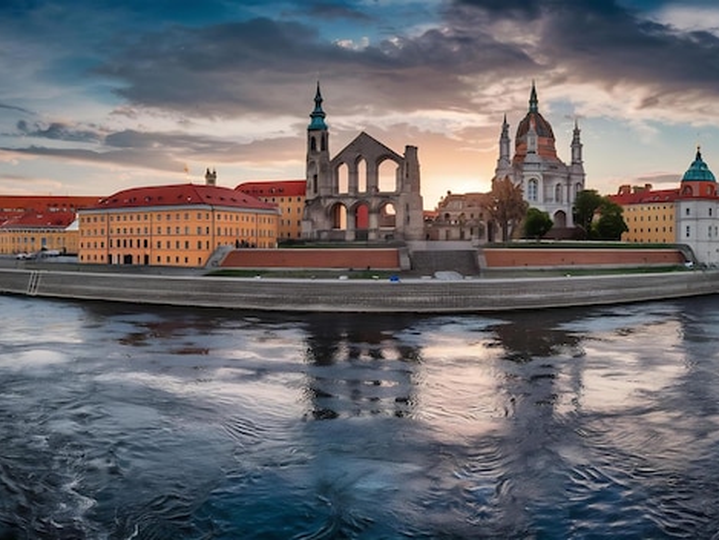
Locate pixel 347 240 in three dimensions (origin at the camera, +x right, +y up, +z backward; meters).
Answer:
(-1.40, 3.44, -78.22)

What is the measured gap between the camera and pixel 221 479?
15.2 metres

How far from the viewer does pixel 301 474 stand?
15.5 metres

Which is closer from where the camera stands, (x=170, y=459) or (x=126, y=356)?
(x=170, y=459)

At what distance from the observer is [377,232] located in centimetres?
7848

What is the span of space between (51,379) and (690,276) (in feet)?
183

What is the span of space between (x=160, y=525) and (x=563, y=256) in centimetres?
5446

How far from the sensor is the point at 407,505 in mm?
13659

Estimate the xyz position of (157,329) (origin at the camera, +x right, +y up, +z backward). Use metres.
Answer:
(-11.87, -3.47, -39.96)

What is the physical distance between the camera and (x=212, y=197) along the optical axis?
222 ft

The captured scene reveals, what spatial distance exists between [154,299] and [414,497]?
4372 centimetres

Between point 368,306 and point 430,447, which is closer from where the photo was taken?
point 430,447

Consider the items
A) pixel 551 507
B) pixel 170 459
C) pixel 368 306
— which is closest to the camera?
pixel 551 507

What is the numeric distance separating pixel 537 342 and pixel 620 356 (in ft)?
15.3

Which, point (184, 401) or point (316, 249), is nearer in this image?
point (184, 401)

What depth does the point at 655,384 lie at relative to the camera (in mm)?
24561

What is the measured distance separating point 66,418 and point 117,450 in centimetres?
397

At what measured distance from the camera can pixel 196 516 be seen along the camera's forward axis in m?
13.4

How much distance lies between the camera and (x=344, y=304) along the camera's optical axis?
4686 cm

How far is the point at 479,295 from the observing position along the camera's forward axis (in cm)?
4744

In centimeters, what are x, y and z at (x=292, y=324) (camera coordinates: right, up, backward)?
(-406, -328, -4094)

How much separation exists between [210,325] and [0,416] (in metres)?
20.7

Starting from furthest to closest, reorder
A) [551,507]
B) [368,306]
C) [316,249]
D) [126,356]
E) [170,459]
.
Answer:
[316,249]
[368,306]
[126,356]
[170,459]
[551,507]
